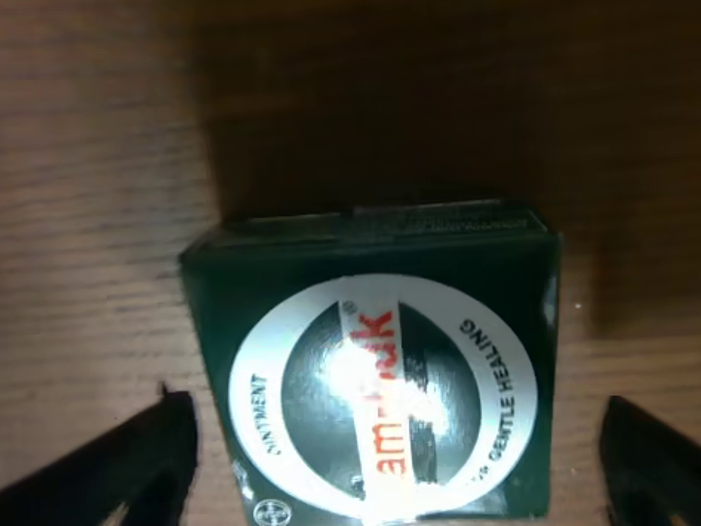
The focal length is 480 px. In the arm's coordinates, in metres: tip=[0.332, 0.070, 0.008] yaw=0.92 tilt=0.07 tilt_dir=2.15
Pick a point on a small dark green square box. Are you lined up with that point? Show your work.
Small dark green square box: pixel (372, 363)
Spot straight below the gripper: (396, 433)
Error right in the image ≈ -0.004 m
Error up in the image ≈ 0.021 m
Image right, in the arm's axes = (cos(yaw), sin(yaw)) = (cos(0.92), sin(0.92)) = (0.606, 0.796)
Image up, in the arm's axes = (-sin(yaw), cos(yaw)) = (-0.796, 0.606)
Move = error right · image right + error up · image up = -0.004 · (0.606, 0.796) + 0.021 · (-0.796, 0.606) = (-0.019, 0.010) m
Goal = tip + move = (0.332, 0.070) + (-0.019, 0.010) = (0.313, 0.080) m
Length of the move = √((-0.019)² + 0.010²) = 0.021 m
Lined up (within 0.02 m)? 0.021 ≥ 0.02, so no
